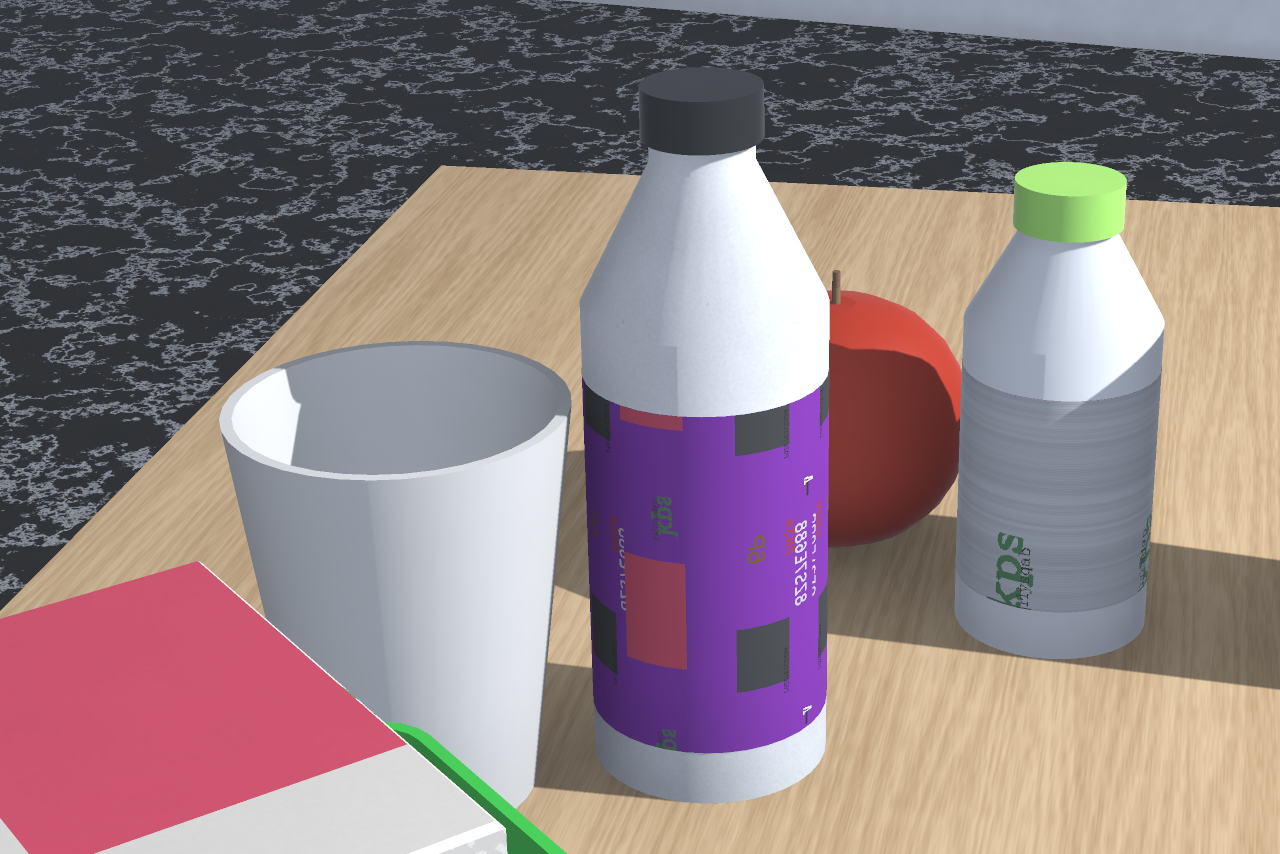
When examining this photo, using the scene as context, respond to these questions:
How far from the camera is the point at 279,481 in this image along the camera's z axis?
0.57m

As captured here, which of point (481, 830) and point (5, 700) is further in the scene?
point (5, 700)

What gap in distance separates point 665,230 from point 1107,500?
16.8cm

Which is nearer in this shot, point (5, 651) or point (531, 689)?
point (5, 651)

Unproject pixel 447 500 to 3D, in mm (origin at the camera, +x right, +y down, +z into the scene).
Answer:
(-45, 17, 568)

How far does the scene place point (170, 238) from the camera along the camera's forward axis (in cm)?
323.5

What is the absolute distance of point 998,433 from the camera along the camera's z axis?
675 mm

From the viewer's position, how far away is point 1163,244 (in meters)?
1.01

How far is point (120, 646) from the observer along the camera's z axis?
29.3 centimetres

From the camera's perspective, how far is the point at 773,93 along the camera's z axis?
3794mm

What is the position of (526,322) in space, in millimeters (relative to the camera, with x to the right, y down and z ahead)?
(-44, -40, 944)

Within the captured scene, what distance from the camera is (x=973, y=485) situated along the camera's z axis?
2.262ft

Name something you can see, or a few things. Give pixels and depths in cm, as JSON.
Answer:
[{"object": "cup", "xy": [417, 547], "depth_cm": 57.2}]

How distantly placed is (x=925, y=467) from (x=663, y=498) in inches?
6.03

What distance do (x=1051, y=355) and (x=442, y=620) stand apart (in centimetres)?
18.5

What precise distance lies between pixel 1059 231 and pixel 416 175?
285.0cm

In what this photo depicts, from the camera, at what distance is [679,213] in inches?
22.88

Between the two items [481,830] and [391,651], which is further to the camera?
[391,651]
